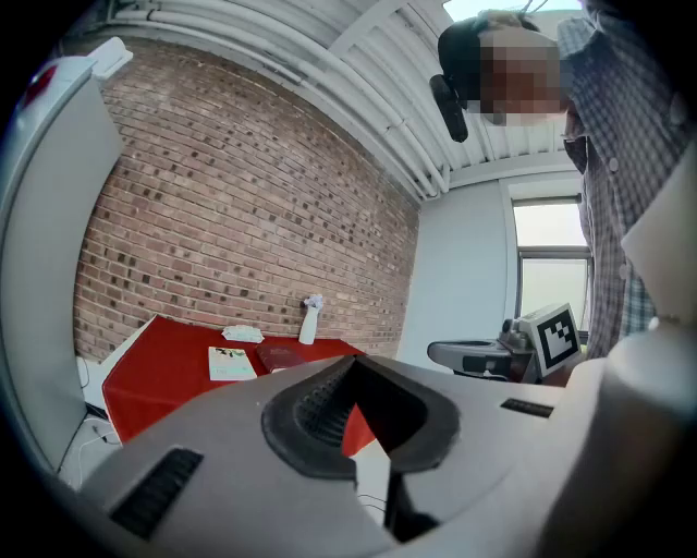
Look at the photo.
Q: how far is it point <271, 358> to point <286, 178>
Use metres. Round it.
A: approximately 1.04 m
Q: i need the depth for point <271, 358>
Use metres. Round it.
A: approximately 0.56 m
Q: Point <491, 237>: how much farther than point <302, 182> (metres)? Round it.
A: approximately 0.39 m
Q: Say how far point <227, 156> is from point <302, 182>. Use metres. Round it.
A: approximately 0.50 m
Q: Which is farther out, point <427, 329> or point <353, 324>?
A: point <427, 329>
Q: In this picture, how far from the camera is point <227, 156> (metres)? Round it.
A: approximately 0.69 m
